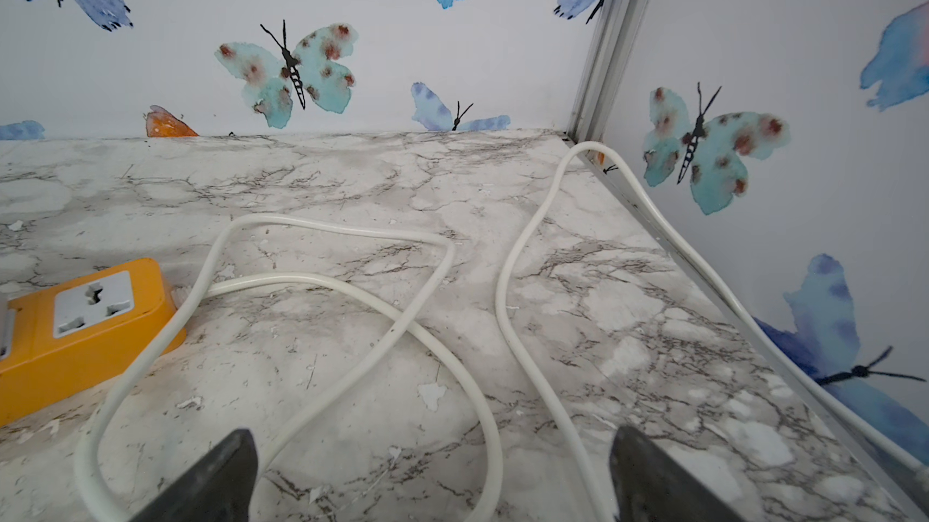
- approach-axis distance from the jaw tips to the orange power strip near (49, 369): 7 cm
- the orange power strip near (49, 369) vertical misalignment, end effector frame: Down: 4 cm
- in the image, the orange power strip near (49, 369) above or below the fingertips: Above
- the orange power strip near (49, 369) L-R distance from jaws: Left: 18 cm
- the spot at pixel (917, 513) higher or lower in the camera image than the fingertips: Lower
